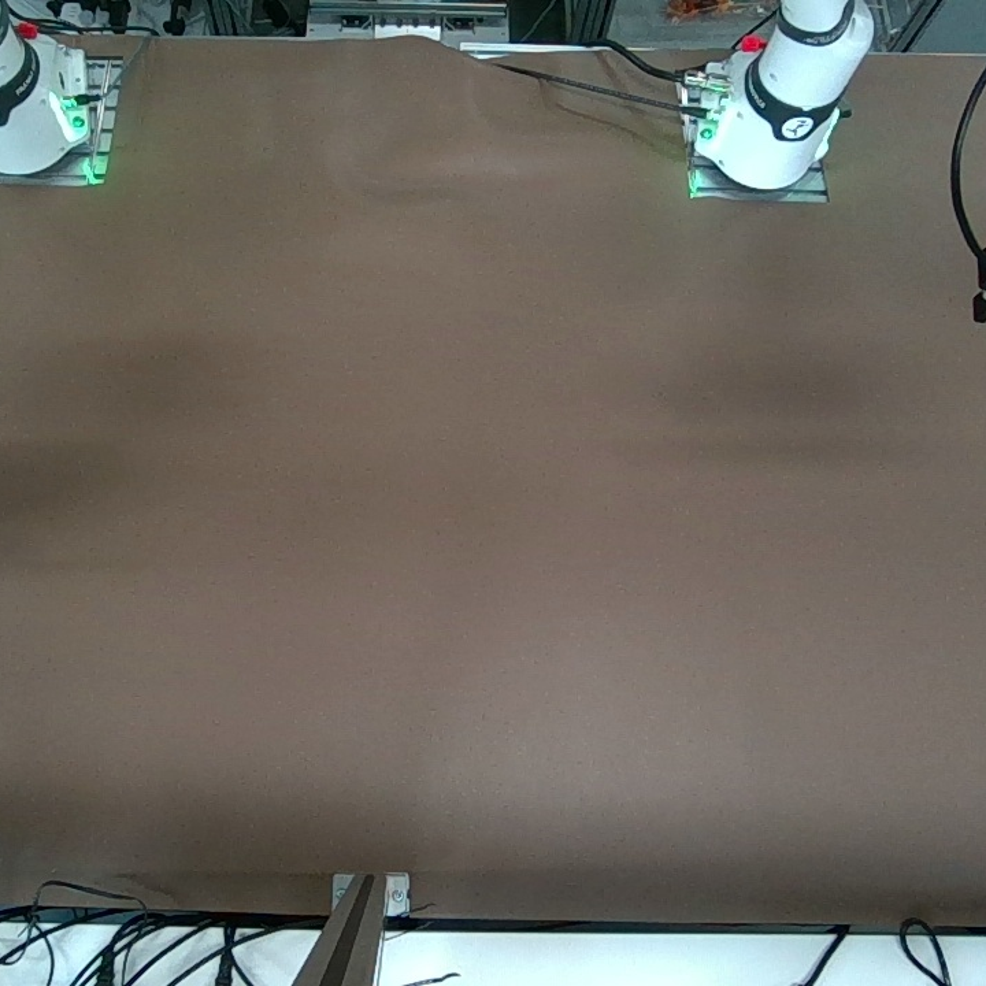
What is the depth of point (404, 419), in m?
1.14
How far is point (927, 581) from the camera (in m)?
1.07
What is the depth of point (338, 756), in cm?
100.2
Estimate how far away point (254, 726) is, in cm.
101.4
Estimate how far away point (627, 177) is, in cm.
124.9
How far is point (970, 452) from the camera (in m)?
1.12
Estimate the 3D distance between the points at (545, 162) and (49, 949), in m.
1.15
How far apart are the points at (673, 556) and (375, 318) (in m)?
0.48
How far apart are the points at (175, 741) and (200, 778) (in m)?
0.05
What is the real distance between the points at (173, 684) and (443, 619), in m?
0.32
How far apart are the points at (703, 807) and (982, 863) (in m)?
0.31
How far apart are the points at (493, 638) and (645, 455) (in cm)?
30.6
